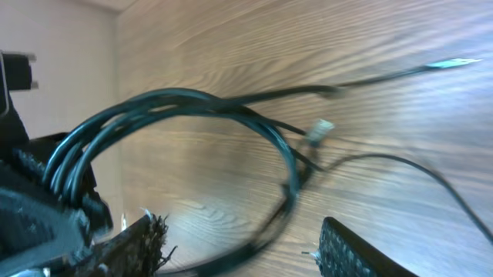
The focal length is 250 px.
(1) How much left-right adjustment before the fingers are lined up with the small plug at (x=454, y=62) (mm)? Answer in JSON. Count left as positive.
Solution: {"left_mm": -211}
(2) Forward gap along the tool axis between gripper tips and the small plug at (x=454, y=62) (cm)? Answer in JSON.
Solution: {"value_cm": 19}
